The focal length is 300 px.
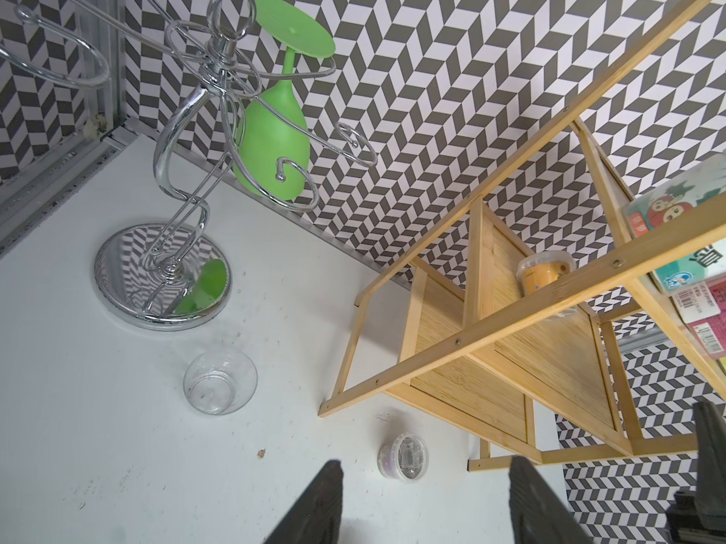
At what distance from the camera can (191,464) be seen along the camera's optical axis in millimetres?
393

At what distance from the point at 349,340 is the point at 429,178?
30.0 centimetres

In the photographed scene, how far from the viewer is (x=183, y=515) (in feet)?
1.210

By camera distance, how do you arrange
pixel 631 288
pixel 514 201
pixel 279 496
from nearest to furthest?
1. pixel 631 288
2. pixel 279 496
3. pixel 514 201

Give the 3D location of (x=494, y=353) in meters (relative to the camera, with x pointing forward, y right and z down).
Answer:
(0.295, 0.137, 0.080)

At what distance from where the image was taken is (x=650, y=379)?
685mm

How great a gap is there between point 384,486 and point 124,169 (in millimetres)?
613

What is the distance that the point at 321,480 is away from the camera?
8.1cm

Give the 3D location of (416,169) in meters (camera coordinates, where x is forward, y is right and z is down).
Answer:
(0.523, 0.097, -0.162)

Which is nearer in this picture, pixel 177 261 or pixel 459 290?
pixel 177 261

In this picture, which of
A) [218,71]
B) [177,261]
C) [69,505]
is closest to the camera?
[218,71]

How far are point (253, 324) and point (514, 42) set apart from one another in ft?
1.704

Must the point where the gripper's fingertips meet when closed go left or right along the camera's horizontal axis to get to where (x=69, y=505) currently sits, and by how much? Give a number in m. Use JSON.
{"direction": "left", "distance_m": 0.301}

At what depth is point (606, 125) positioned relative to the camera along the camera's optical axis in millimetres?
409

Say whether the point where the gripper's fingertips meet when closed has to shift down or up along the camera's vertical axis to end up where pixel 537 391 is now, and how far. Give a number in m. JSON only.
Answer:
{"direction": "down", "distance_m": 0.068}

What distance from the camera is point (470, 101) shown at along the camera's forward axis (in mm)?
431

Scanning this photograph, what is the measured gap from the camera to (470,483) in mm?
576

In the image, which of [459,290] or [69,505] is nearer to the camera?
[69,505]

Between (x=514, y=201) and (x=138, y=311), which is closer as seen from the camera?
(x=138, y=311)

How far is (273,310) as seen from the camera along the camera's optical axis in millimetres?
536

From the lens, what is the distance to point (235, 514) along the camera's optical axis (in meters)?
0.389

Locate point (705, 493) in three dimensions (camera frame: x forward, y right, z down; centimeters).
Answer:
(19.0, 26.8, 16.3)

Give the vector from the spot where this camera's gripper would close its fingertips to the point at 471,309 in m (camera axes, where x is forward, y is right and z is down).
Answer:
(0.197, 0.093, -0.021)

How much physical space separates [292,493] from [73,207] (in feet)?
1.506

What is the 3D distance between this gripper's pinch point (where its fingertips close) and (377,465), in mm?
481

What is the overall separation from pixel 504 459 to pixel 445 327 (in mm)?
281

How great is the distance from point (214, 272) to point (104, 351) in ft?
0.491
